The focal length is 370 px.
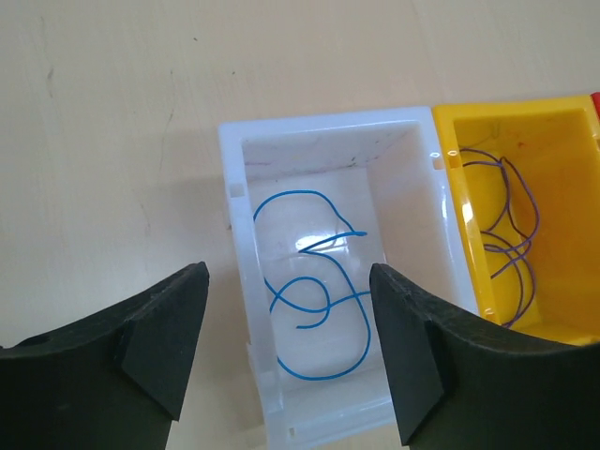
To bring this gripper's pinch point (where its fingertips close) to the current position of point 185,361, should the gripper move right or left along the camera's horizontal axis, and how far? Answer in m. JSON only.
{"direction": "left", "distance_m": 0.034}

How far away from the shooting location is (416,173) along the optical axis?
0.214 meters

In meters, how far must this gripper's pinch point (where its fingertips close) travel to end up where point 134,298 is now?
0.062

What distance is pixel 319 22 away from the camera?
0.290 metres

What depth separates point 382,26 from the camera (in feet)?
0.992

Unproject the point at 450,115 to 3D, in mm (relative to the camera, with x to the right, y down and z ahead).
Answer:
(86, -66, 211)

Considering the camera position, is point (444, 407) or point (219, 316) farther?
point (219, 316)

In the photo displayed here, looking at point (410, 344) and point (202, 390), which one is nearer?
point (410, 344)

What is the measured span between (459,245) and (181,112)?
20.2 cm

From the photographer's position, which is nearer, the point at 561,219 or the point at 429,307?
the point at 429,307

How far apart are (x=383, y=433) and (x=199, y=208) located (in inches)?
7.93

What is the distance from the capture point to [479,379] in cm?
6.1

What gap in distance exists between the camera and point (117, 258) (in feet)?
0.764

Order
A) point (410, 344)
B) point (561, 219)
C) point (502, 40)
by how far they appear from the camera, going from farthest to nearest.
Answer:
point (502, 40), point (561, 219), point (410, 344)

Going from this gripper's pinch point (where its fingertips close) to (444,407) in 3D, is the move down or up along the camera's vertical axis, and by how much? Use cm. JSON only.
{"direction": "down", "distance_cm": 2.1}

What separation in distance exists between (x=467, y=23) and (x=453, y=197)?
212mm

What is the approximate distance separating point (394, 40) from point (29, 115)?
274 millimetres

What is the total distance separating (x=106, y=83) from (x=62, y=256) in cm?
11.9

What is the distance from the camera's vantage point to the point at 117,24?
0.835ft

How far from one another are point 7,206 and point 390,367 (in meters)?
0.242

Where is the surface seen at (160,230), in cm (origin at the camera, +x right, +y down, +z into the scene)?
(-9.3, 0.0, 24.1)

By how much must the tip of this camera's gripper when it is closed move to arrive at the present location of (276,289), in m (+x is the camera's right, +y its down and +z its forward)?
(-0.012, 0.023, 0.099)

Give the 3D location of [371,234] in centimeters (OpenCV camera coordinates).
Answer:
(5.0, 0.3, 26.8)

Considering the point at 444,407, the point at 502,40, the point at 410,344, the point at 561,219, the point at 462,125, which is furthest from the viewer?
the point at 502,40

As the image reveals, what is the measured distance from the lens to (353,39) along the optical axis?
0.965ft

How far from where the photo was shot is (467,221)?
205 millimetres

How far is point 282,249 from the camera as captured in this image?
25.2cm
